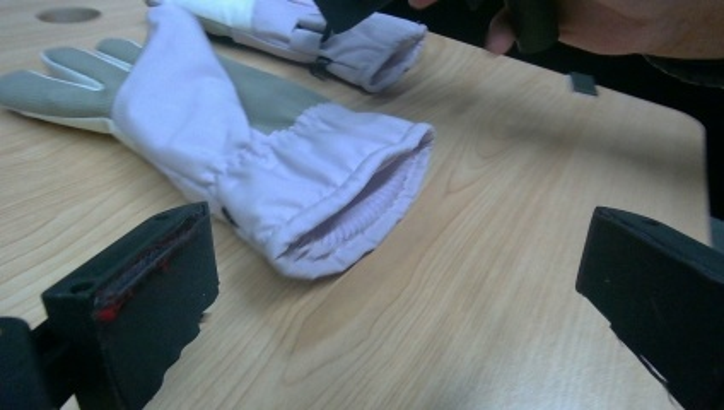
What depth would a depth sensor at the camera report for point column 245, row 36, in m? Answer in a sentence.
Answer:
Relative to the camera, point column 245, row 36 sits at a depth of 0.30 m.
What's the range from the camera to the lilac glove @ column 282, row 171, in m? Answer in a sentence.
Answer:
The camera sees the lilac glove @ column 282, row 171 at a depth of 0.15 m.
